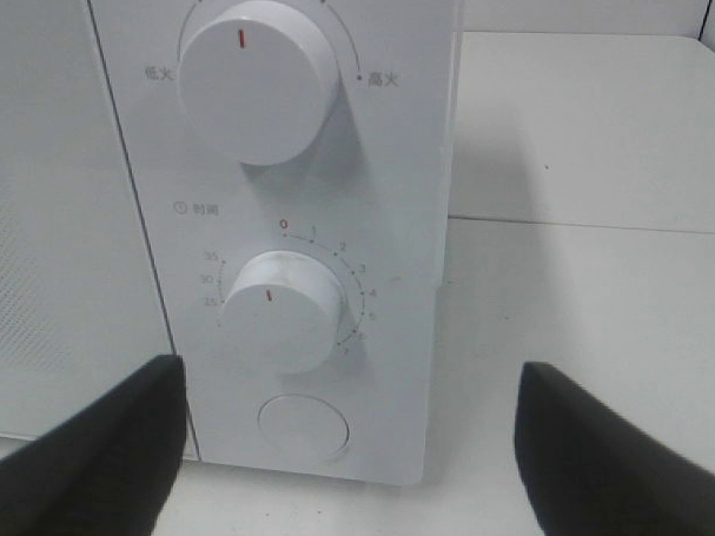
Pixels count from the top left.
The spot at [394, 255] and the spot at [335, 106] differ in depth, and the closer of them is the spot at [335, 106].
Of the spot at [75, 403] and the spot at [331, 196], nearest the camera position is the spot at [331, 196].
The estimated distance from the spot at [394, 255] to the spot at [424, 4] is 71 millimetres.
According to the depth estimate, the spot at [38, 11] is 149 millimetres from the camera.
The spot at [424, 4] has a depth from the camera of 136 millimetres.
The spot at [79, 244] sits 188 millimetres from the camera.
